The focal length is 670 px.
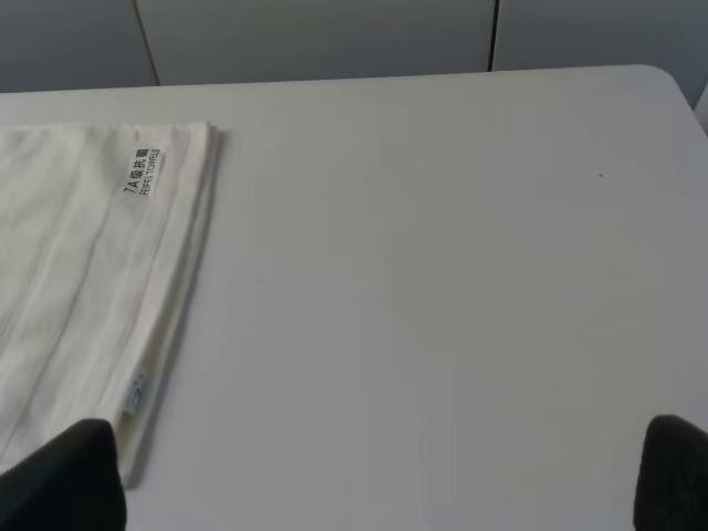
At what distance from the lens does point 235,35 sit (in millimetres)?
708

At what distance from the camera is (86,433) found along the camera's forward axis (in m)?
0.114

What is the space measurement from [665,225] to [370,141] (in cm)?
24.2

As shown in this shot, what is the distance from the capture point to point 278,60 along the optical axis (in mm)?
724

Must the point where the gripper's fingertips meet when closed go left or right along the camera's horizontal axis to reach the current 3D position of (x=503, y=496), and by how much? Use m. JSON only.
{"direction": "right", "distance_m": 0.078}

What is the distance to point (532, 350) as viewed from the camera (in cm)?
42.9

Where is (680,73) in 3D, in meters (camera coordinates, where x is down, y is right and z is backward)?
(-0.205, 0.344, -0.720)

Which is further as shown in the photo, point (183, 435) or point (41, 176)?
point (41, 176)

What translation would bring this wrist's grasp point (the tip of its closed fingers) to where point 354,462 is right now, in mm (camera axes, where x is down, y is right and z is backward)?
(81, -3, -264)

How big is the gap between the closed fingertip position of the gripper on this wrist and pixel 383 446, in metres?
0.280

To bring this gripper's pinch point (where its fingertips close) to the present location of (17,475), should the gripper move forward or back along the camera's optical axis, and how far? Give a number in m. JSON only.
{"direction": "back", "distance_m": 0.024}

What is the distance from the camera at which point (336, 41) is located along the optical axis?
2.321ft

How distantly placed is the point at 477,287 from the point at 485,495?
0.147 meters

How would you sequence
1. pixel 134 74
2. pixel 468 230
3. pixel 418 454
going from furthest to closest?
pixel 134 74 → pixel 468 230 → pixel 418 454

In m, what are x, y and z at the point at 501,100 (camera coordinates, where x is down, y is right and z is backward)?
(-0.150, 0.131, -0.608)

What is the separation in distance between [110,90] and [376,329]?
384 millimetres

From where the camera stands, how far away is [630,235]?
49.1 centimetres

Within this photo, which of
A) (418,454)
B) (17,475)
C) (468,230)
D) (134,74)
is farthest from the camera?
(134,74)

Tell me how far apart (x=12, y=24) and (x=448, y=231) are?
528 millimetres

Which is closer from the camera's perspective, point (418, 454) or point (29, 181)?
point (418, 454)

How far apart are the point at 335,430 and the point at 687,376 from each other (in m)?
0.216

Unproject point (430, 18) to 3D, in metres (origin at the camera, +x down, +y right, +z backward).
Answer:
(-0.252, 0.076, -0.687)

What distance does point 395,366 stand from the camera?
1.392 feet

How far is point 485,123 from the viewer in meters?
0.587

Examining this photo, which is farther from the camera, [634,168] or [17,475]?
[634,168]

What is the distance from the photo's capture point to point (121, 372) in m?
0.425

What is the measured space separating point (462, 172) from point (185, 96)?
10.94 inches
